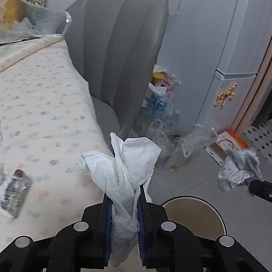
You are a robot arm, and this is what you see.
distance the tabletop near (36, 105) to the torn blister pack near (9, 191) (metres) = 0.157
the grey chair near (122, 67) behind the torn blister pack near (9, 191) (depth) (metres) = 0.518
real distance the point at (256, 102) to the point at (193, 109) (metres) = 0.508
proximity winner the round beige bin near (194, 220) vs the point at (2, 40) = point at (2, 40)
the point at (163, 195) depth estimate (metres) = 0.997
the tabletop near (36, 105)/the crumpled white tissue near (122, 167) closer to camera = crumpled white tissue
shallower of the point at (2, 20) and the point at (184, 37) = point at (2, 20)
